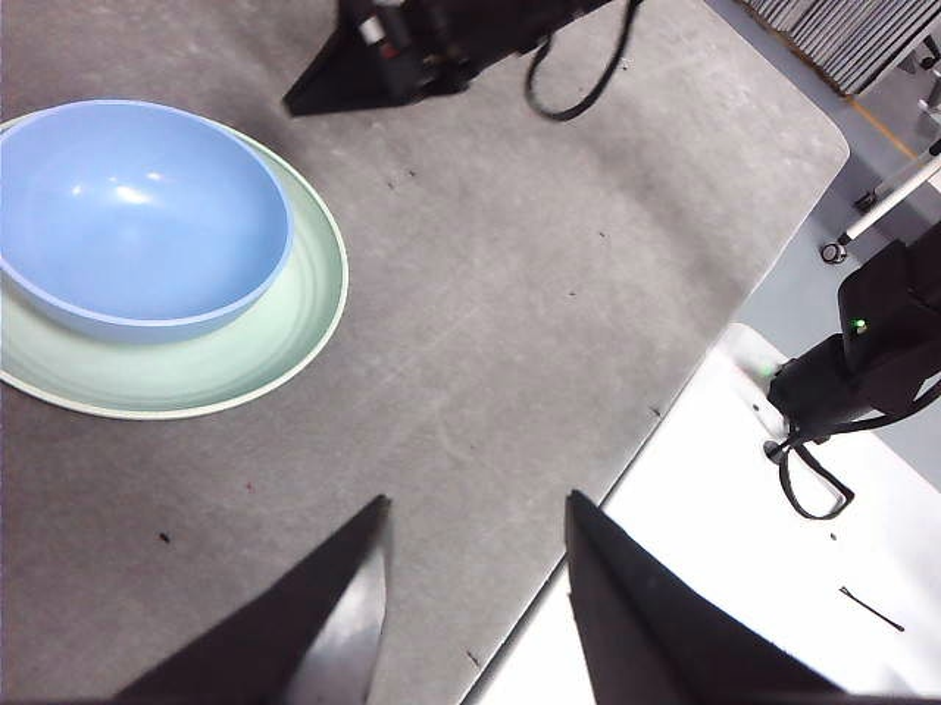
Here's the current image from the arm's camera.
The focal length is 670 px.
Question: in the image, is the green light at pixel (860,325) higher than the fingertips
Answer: Yes.

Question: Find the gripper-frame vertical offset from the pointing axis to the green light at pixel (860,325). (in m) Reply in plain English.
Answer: The gripper's vertical error to the green light at pixel (860,325), expressed in its own frame, is 0.066 metres down.

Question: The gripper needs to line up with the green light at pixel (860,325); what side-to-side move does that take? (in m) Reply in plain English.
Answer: Laterally, the green light at pixel (860,325) lies away from the gripper tips by 0.248 metres right.

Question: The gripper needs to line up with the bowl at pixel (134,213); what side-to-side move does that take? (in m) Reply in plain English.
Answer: Laterally, the bowl at pixel (134,213) lies away from the gripper tips by 0.193 metres left.

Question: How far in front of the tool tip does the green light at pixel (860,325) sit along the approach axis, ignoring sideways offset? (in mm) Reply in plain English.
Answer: The forward offset of the green light at pixel (860,325) from the gripper's fingertips along the gripper's axis is 315 millimetres.

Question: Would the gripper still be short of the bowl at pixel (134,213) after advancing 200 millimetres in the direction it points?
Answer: yes

